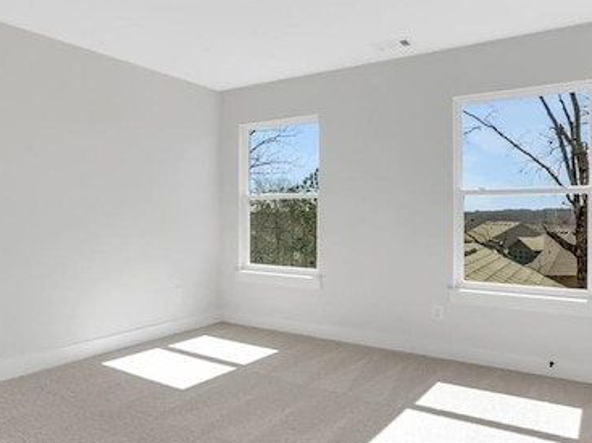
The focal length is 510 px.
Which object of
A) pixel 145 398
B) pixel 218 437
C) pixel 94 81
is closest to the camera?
pixel 218 437

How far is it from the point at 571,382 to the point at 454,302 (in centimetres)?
93

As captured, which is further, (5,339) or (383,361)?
(383,361)

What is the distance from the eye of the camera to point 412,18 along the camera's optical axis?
372cm

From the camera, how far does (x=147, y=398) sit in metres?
3.14

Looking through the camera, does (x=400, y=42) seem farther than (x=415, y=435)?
Yes

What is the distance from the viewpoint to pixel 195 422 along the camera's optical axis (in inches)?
111

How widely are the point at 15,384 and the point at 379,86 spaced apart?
382 cm

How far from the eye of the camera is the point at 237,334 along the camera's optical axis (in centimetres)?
494

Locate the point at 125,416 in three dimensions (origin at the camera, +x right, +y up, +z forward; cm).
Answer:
(-100, -114, 283)

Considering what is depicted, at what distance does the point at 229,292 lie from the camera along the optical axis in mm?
5504

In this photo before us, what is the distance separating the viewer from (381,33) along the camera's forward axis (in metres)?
3.98

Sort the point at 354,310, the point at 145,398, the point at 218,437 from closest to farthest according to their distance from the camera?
the point at 218,437, the point at 145,398, the point at 354,310

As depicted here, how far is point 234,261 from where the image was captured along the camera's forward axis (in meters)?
5.48

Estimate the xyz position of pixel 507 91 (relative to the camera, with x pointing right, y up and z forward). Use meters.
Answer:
(1.58, 1.00, 4.27)

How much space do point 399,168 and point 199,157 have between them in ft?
6.60

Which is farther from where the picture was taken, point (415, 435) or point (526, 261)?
point (526, 261)

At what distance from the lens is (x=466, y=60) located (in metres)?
4.38

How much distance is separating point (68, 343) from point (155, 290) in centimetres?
104

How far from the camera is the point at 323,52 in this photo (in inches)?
172

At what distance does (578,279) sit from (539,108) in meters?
1.31

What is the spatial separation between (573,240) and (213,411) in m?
2.92

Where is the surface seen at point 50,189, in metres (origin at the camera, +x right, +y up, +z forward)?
(-1.90, 0.25, 3.71)
